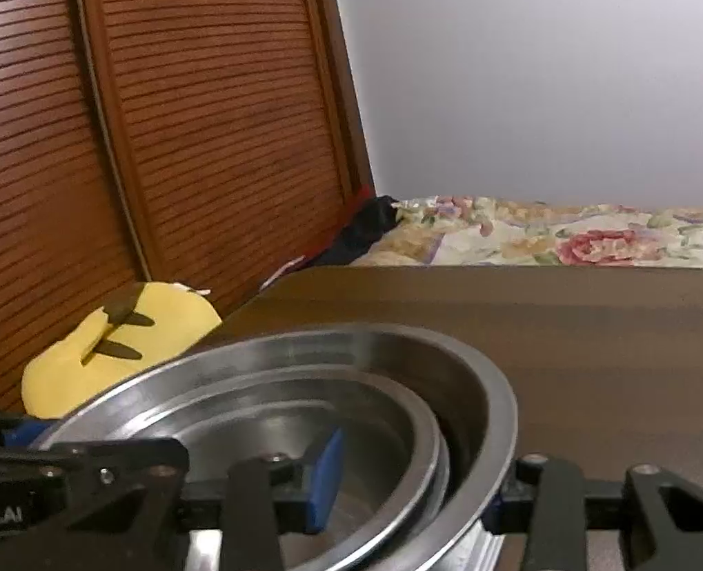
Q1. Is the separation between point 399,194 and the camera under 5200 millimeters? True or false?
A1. true

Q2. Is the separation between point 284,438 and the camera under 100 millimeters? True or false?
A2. false

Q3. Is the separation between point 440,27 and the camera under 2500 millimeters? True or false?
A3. true

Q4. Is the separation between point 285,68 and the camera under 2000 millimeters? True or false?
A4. true

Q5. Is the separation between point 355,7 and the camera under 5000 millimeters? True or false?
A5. true

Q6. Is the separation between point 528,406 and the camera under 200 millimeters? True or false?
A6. false

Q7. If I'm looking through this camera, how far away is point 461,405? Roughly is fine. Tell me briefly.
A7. 147 millimeters from the camera.

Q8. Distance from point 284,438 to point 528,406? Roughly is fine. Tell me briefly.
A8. It comes to 141 millimeters.

